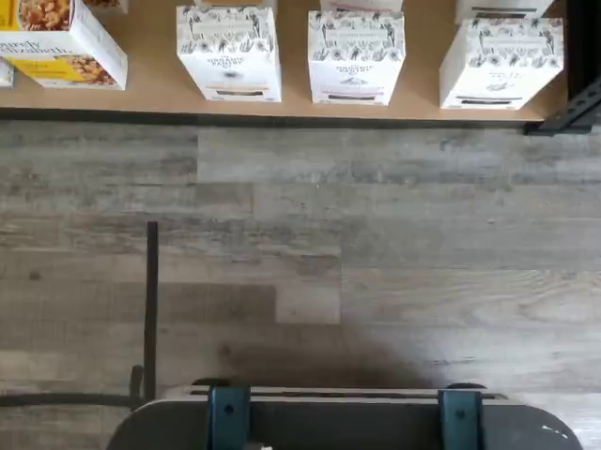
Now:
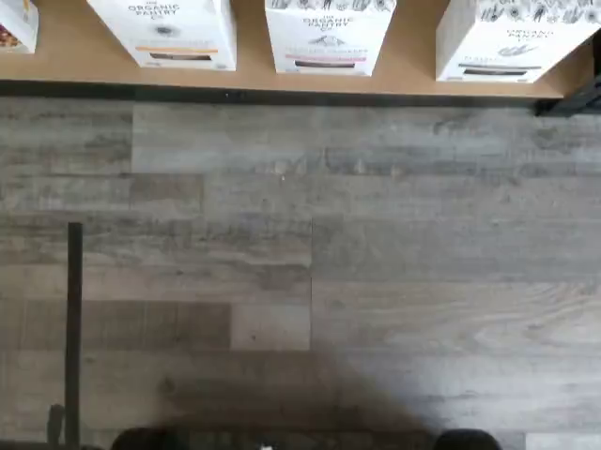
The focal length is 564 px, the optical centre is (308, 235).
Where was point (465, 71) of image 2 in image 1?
[462, 101]
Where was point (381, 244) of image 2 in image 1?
[397, 238]
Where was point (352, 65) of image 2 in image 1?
[373, 97]
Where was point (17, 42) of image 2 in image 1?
[113, 82]
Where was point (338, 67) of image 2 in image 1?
[362, 99]
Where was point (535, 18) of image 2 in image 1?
[511, 64]
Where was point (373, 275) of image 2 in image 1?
[390, 263]
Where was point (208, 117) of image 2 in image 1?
[258, 137]
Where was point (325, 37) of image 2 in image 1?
[352, 79]
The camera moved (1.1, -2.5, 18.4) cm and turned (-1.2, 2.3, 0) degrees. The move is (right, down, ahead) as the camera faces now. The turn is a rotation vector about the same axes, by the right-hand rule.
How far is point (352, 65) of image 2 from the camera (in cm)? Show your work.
Same point in image 1: (373, 97)
Lens distortion: small
With the camera's turn undone = (373, 97) rotated by (1.2, -2.3, 0) degrees = (350, 85)
Disparity in y = 85 - 65 = 20 px
Pixels from centre = 85 - 235 = -150 px
Depth = (focal length * move down - pixels from centre * move ahead) / disparity = (564 * (-2.5) - (-150) * 18.4) / 20 = (-1410 - (-2760)) / 20 = 1350 / 20 = 67.5 cm
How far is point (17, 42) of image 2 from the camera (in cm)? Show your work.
Same point in image 1: (113, 82)
Lens distortion: small
With the camera's turn undone = (113, 82) rotated by (1.2, -2.3, 0) degrees = (86, 67)
Disparity in x = 86 - 17 = 69 px
Pixels from centre = 86 - 308 = -222 px
Depth = (focal length * move right - pixels from centre * move ahead) / disparity = (564 * 1.1 - (-222) * 18.4) / 69 = (620.4 - (-4084.8)) / 69 = 4705.2 / 69 = 68.2 cm
